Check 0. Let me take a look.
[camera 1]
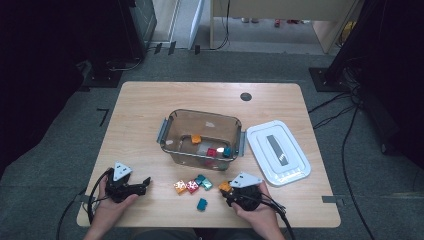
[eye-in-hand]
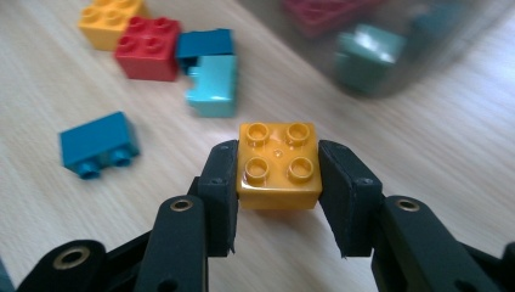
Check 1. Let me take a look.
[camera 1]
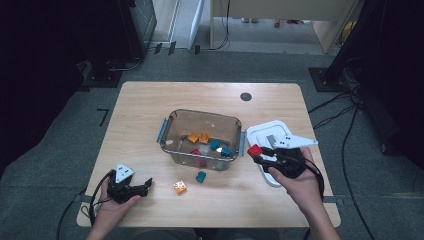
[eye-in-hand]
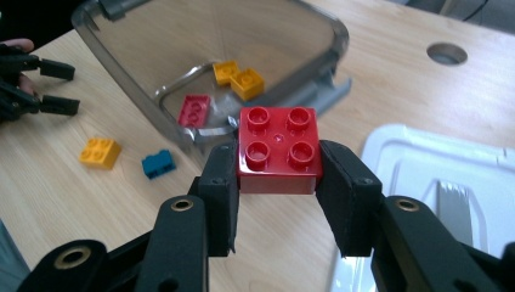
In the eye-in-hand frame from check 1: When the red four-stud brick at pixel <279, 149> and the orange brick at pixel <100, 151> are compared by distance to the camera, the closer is the red four-stud brick.
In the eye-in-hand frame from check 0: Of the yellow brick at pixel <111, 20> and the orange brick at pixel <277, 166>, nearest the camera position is the orange brick.
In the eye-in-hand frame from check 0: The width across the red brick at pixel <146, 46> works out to 3.1cm.
